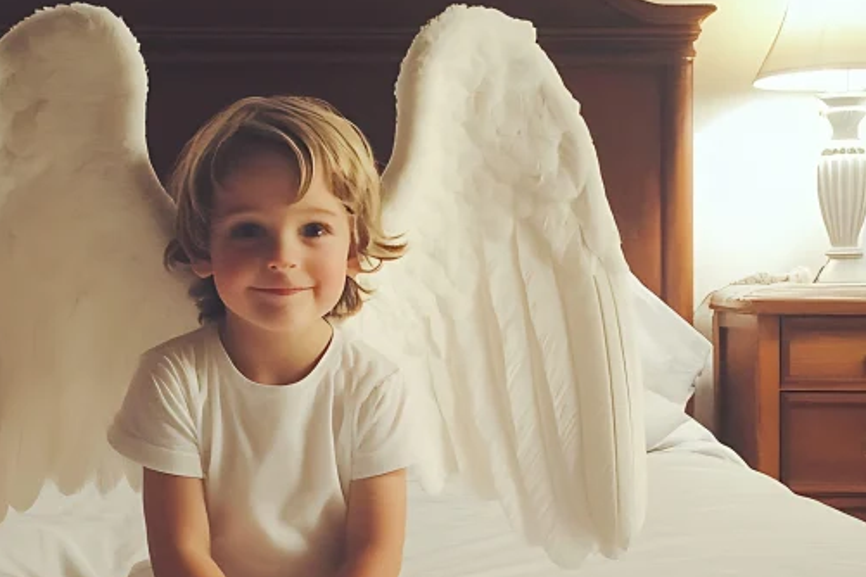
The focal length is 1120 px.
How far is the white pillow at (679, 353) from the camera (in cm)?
211.1
